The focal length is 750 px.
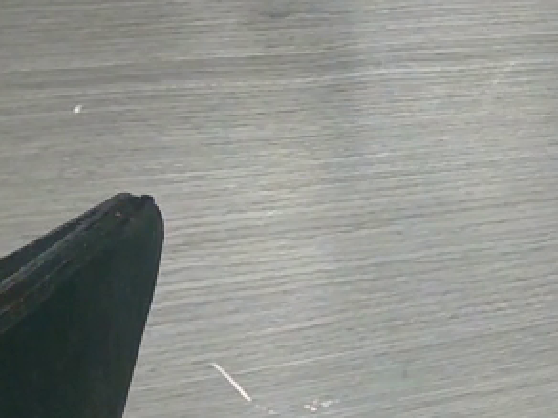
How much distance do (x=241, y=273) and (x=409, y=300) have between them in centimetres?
7.2

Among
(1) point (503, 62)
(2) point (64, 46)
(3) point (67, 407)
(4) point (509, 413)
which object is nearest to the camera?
(3) point (67, 407)

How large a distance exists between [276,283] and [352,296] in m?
0.033

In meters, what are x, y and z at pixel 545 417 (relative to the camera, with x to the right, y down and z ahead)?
(0.125, 0.098, 0.351)

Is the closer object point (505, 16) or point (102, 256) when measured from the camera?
point (102, 256)

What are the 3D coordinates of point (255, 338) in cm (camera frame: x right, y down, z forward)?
(-0.8, 5.1, 31.4)

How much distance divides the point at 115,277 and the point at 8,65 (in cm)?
16.1

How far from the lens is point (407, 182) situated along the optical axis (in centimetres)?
30.1

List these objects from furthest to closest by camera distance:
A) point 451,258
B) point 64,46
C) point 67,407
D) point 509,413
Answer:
1. point 509,413
2. point 451,258
3. point 64,46
4. point 67,407

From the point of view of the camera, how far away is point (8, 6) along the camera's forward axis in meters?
0.259

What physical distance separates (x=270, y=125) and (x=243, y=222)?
1.56 inches

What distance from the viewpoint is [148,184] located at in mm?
286

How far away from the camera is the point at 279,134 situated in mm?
287

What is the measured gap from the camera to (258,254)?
30.2 centimetres

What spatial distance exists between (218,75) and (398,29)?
70 millimetres

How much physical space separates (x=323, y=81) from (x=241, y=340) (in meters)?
0.110

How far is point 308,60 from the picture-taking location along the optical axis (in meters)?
0.278

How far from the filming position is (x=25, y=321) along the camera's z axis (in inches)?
3.94

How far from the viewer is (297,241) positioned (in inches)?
11.92

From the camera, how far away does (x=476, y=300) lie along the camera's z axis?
0.325 metres

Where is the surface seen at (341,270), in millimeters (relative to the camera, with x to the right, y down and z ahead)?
(26, 24, 310)

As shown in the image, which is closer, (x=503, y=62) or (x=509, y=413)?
(x=503, y=62)

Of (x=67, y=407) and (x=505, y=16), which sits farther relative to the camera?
(x=505, y=16)
